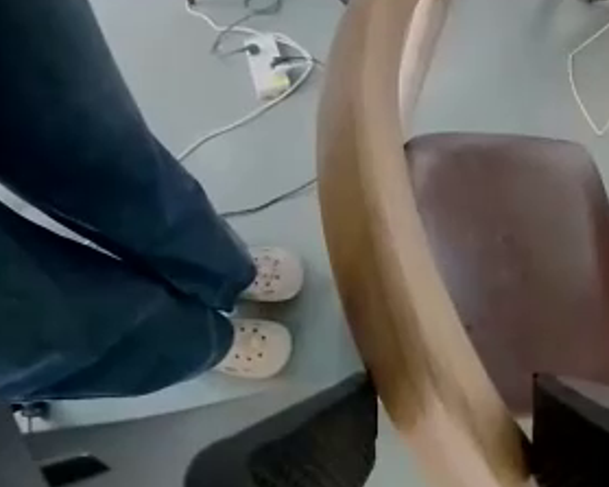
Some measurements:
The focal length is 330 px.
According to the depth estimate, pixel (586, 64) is ninety-three centimetres from the camera.
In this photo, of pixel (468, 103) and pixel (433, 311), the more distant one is pixel (468, 103).
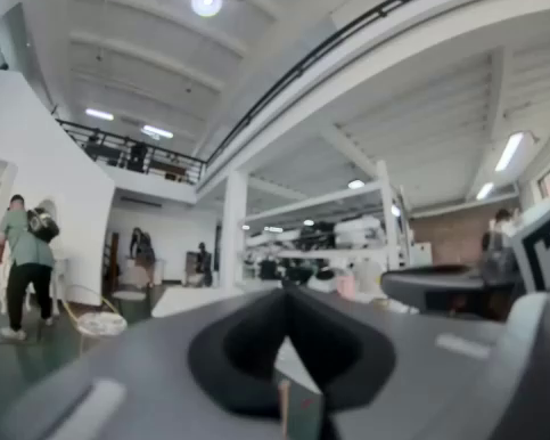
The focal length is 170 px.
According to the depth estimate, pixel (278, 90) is two hundred twenty-eight centimetres from the camera.
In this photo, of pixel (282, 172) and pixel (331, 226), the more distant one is pixel (282, 172).
